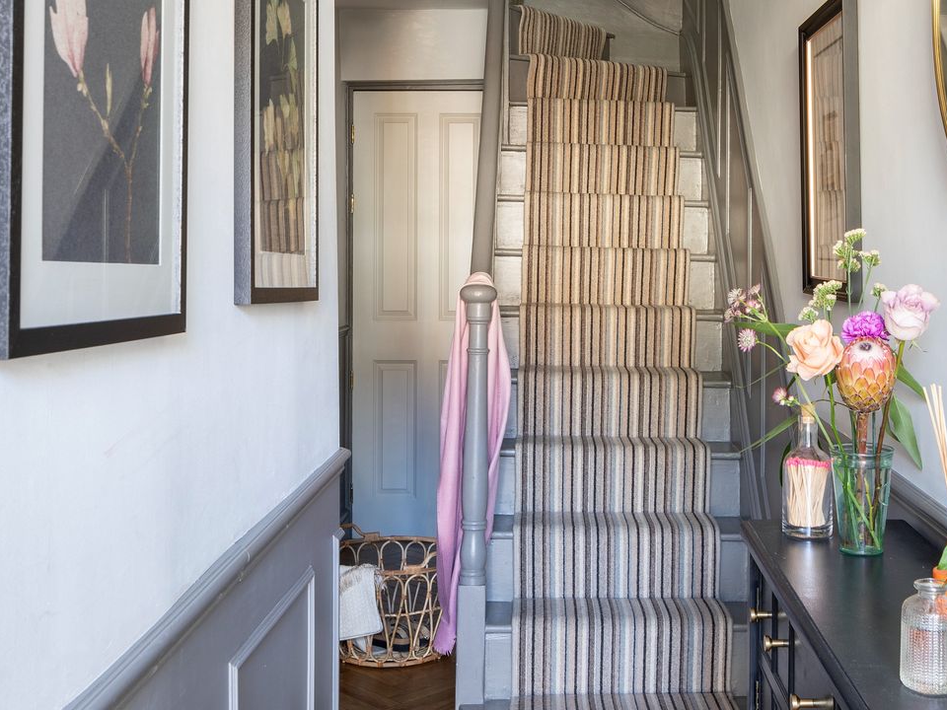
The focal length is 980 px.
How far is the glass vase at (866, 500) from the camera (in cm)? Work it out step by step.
Endpoints: (869, 445), (865, 556)
Real size: about 18.1 cm
Size in the image = sqrt((869 - 865)^2 + (556 - 445)^2) = 111 px
Distance from the camera = focal length * real size / size in the image = 980 * 18.1 / 111 = 159.8 cm
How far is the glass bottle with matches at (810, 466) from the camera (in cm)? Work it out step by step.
Endpoints: (808, 408), (806, 540)
Real size: about 22.7 cm
Size in the image = sqrt((808 - 806)^2 + (540 - 408)^2) = 132 px
Distance from the camera = focal length * real size / size in the image = 980 * 22.7 / 132 = 168.5 cm
